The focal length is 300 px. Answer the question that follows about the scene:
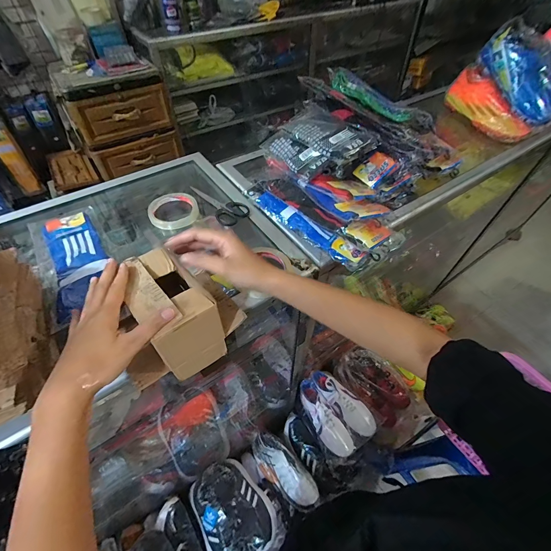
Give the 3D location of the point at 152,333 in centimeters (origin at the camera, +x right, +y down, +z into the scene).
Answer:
(-12.8, 6.1, 31.1)

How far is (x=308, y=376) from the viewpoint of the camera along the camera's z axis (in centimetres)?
102.3

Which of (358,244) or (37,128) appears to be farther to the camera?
(37,128)

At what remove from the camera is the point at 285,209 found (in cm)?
55.8

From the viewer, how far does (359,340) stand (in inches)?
14.81

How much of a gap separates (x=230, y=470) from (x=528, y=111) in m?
1.296

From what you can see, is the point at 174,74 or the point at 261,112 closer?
the point at 174,74

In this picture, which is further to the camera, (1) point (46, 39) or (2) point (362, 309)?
(1) point (46, 39)

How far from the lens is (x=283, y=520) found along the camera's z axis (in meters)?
0.911

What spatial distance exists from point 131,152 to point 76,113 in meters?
0.254

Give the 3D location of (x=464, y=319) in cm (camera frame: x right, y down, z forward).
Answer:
(104.1, 24.2, 164.2)

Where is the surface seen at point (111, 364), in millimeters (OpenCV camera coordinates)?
(-159, 87, 289)

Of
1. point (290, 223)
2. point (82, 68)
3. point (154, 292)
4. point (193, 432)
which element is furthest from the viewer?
point (82, 68)

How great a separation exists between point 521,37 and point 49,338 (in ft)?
3.851

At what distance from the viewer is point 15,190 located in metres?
1.581

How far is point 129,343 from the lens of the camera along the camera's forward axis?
0.984 ft

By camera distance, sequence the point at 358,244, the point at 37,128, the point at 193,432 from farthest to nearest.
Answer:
the point at 37,128 > the point at 193,432 > the point at 358,244

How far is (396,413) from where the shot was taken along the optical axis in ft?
3.432

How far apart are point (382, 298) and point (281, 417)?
0.676 meters

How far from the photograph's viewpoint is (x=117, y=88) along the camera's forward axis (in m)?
1.274

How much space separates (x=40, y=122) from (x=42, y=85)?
0.177m

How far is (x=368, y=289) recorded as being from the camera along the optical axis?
51.92 inches

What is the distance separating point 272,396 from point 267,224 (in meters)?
0.781
